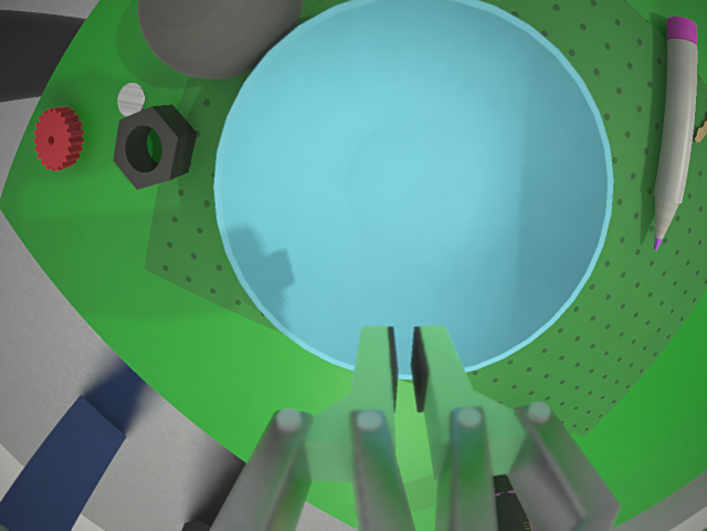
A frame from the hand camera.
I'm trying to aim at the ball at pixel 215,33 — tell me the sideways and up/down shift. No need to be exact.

6 cm left / 9 cm up.

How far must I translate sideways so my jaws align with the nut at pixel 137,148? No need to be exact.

13 cm left.

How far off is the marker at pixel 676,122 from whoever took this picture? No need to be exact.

13 cm.

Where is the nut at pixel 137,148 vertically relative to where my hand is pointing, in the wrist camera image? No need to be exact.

5 cm up.

